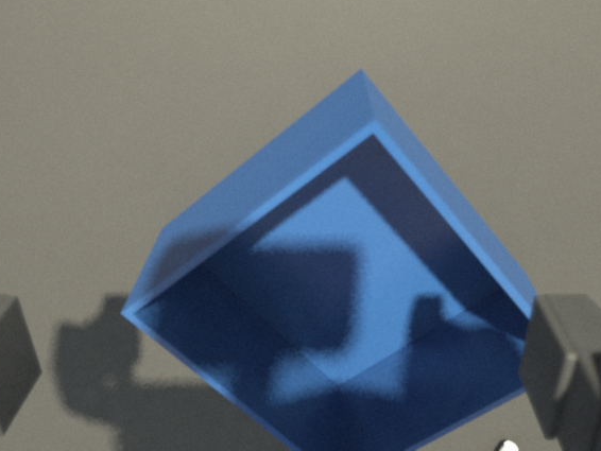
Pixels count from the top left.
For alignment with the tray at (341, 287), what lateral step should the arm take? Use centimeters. right 1.5 cm
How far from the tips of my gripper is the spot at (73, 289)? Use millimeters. 116 mm
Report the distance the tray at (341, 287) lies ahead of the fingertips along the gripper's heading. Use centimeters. 7.2 cm
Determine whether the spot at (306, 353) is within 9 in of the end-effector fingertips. yes
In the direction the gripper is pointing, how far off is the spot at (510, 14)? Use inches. 3.0 in
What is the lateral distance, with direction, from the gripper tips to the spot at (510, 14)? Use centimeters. right 5.9 cm
